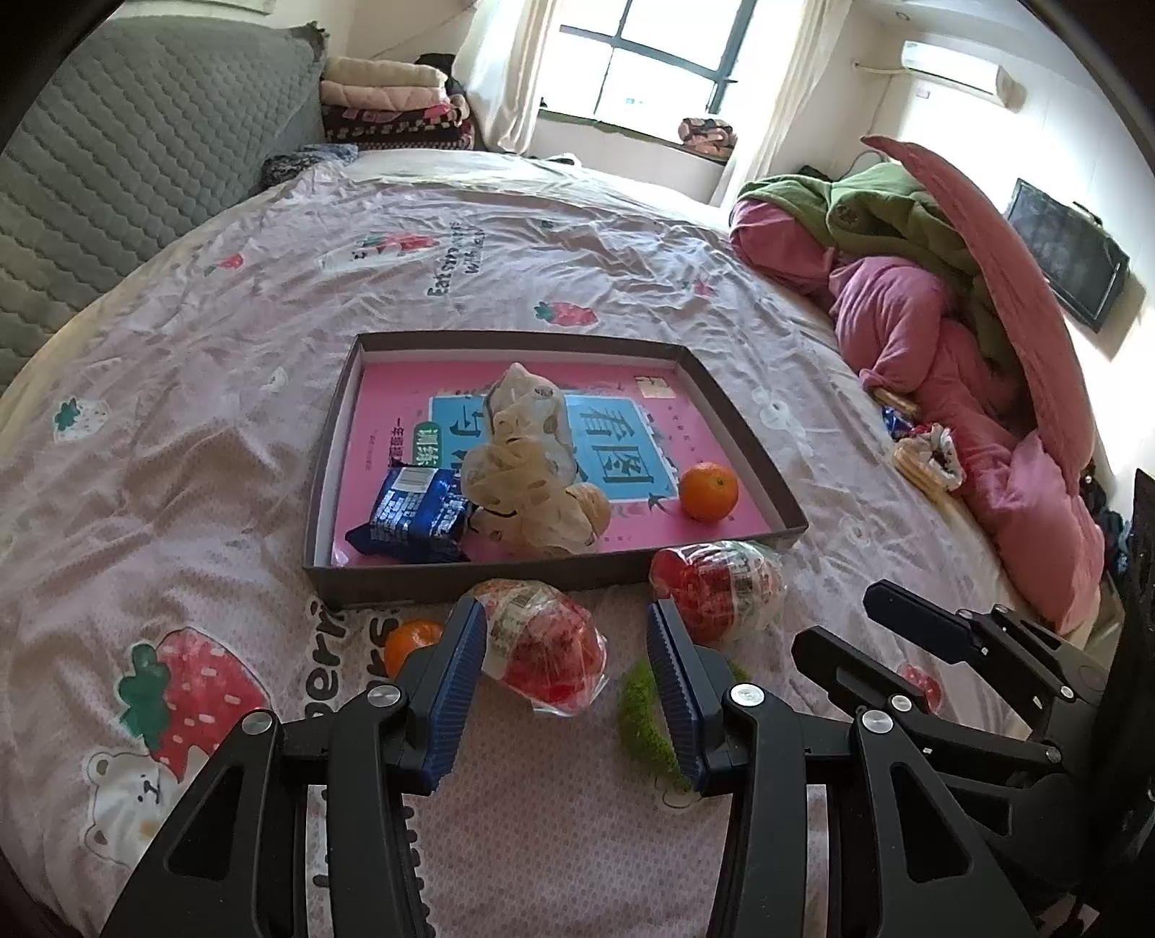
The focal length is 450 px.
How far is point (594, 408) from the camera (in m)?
0.356
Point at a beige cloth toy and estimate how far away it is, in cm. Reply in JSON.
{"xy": [528, 470], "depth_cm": 20.0}
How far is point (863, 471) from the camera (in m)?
0.401
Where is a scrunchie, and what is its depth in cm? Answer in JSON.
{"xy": [925, 455], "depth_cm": 46.0}
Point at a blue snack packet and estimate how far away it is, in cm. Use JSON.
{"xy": [416, 513], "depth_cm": 22.2}
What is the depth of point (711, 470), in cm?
27.9
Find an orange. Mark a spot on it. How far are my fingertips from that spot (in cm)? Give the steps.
Where the fingertips would meet: pixel (569, 611), depth ~ 13.1 cm
Orange: pixel (709, 493), depth ~ 27.4 cm
Ahead = object depth - fingertip depth = 27.4 - 13.1 = 14.3 cm
Right of the fingertips ~ 8.9 cm
Down from the fingertips ~ -3.6 cm
Straight-line distance = sqrt(ahead**2 + right**2 + down**2) = sqrt(14.3**2 + 8.9**2 + (-3.6)**2) = 17.2 cm
